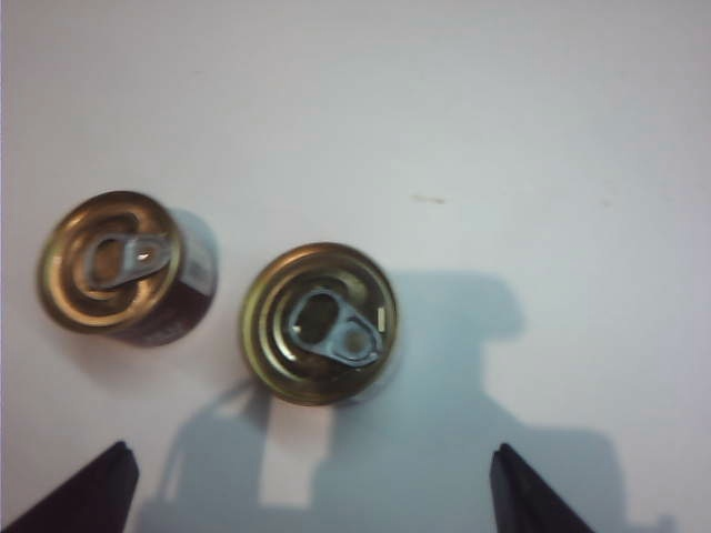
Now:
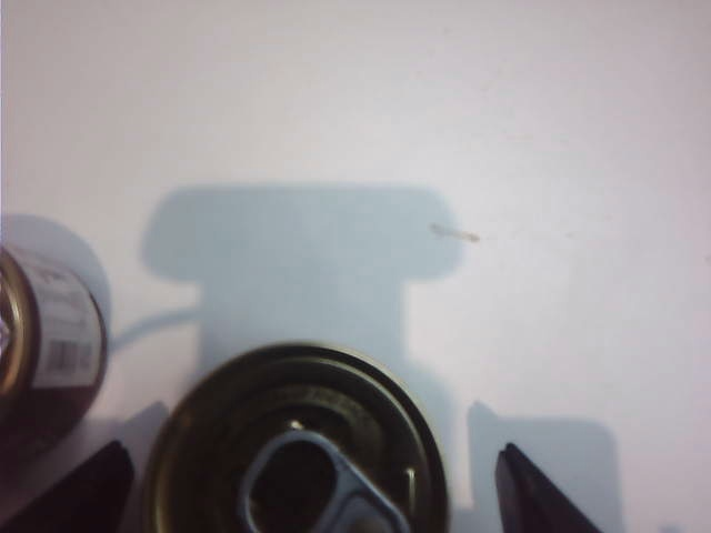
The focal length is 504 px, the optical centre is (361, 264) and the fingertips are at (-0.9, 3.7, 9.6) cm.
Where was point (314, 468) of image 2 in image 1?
[328, 308]
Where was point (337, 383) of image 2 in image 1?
[340, 265]
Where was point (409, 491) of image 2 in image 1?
[378, 317]
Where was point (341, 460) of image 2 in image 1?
[342, 302]
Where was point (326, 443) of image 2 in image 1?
[334, 295]
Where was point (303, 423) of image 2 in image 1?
[322, 286]
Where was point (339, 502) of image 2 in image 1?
[341, 323]
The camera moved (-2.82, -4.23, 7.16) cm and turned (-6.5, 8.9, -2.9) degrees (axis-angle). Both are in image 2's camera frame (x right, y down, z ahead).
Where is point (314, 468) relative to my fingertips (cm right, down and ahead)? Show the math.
Match in image 1: (328, 308)
Lens distortion: small
With the camera's turn undone = (328, 308) rotated by (6.5, -8.9, 2.9) degrees = (247, 247)
Parallax in y = 247 - 468 = -221 px
Pixels from centre = 247 - 264 = -17 px
Depth = (focal length * move down - pixels from centre * move ahead) / parallax = (504 * (-4.23) - (-17) * 7.16) / (-221) = (-2131.92 - (-121.72)) / (-221) = -2010.2 / (-221) = 9.1 cm
Right of the camera = (x - centre x) * depth / focal length = (314 - 361) * 9.1 / 504 = -0.8 cm
Down from the camera = (y - centre y) * depth / focal length = (468 - 264) * 9.1 / 504 = 3.7 cm
From the fingertips = (right, down, depth) - fingertips = (-0.8, 3.7, 9.1) - (-0.9, 3.7, 9.6) = (0.1, 0.0, -0.5) cm
Between the fingers? yes
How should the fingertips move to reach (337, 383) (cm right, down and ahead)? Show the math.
Match in image 1: (340, 265)
Lens distortion: small
With the camera's turn undone = (340, 265) rotated by (6.5, -8.9, 2.9) degrees = (261, 204)
Parallax in y = 204 - 383 = -179 px
Pixels from centre = 204 - 264 = -60 px
Depth = (focal length * move down - pixels from centre * move ahead) / parallax = (504 * (-4.23) - (-60) * 7.16) / (-179) = (-2131.92 - (-429.6)) / (-179) = -1702.32 / (-179) = 9.5 cm
Right of the camera = (x - centre x) * depth / focal length = (337 - 361) * 9.5 / 504 = -0.5 cm
Down from the camera = (y - centre y) * depth / focal length = (383 - 264) * 9.5 / 504 = 2.2 cm
From the fingertips = (right, down, depth) - fingertips = (-0.5, 2.2, 9.5) - (-0.9, 3.7, 9.6) = (0.4, -1.5, -0.1) cm
Between the fingers? maybe
